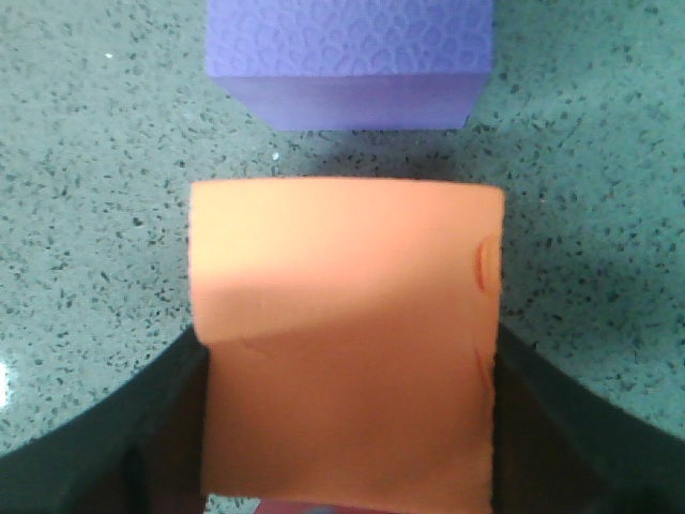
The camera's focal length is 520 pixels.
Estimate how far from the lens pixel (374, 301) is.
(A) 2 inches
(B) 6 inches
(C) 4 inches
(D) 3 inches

(C) 4 inches

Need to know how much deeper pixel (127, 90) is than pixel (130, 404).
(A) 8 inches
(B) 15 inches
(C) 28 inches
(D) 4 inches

(D) 4 inches

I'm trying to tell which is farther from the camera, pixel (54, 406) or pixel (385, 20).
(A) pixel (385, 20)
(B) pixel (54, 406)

(B) pixel (54, 406)

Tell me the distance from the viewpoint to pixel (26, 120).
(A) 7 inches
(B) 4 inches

(A) 7 inches

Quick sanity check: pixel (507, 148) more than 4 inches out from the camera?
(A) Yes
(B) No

(A) Yes

